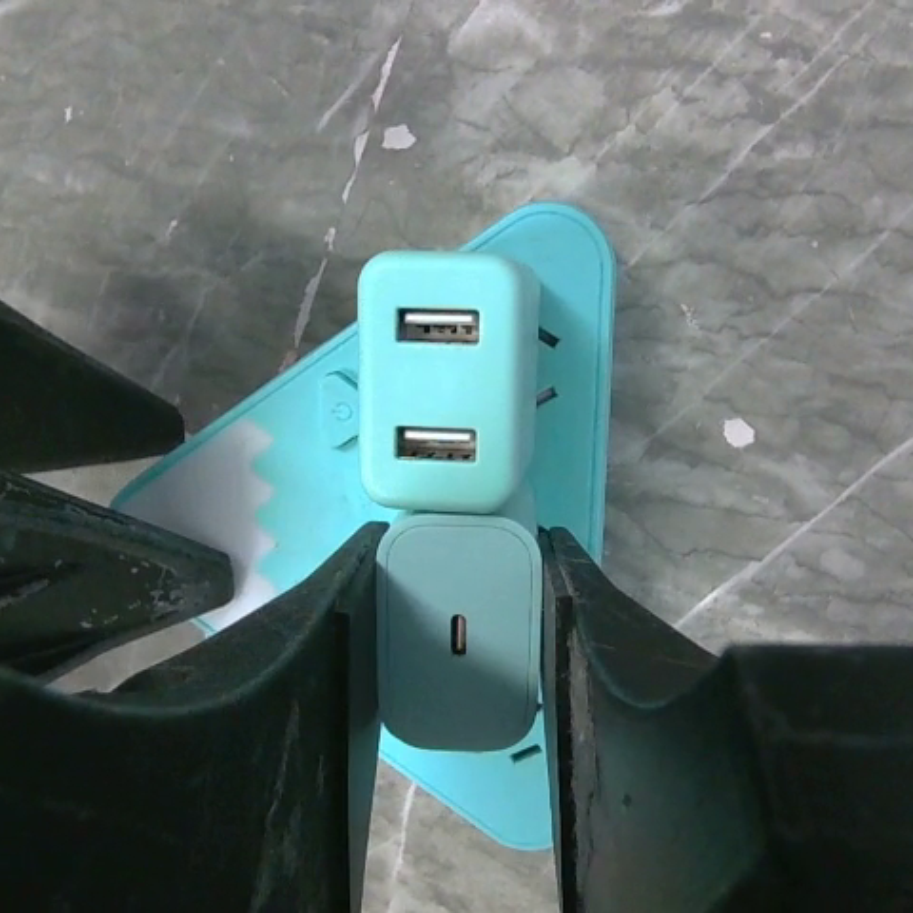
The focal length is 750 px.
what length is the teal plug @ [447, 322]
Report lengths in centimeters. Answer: 3.9 centimeters
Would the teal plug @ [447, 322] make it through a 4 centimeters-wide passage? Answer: yes
